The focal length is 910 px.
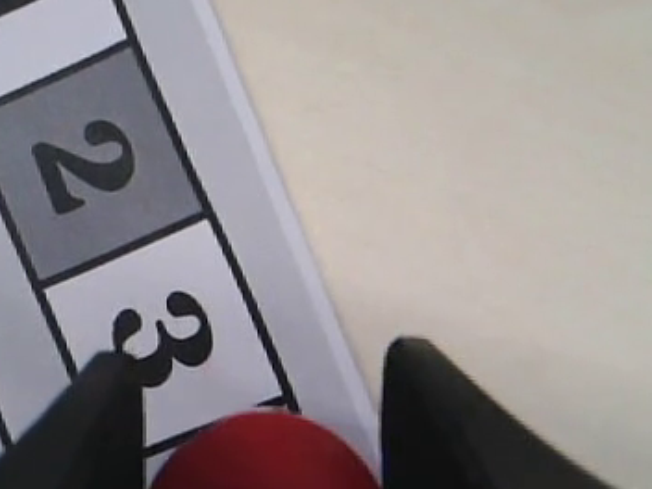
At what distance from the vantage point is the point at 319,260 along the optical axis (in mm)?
211

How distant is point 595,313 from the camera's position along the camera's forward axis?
20.9 centimetres

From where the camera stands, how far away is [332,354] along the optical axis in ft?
0.688

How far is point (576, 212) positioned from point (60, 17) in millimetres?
130

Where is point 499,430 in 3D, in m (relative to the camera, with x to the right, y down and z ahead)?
(0.017, 0.018, 0.094)

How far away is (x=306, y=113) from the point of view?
0.701 feet

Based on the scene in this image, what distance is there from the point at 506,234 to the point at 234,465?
4.23 inches

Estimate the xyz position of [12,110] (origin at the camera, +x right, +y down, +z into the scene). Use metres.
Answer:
(-0.077, -0.033, 0.216)

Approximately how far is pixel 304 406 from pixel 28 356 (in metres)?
0.066

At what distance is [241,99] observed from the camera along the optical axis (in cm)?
21.4

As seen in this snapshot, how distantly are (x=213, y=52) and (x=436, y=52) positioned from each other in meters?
0.052

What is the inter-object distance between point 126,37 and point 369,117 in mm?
62

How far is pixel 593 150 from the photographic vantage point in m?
0.211

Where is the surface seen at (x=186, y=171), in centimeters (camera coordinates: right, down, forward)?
(-3.3, -1.7, 21.3)

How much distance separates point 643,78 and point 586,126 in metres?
0.016

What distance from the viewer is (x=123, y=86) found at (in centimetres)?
21.5

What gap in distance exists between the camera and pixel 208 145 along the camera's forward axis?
21.4cm

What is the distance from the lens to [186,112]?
0.703ft
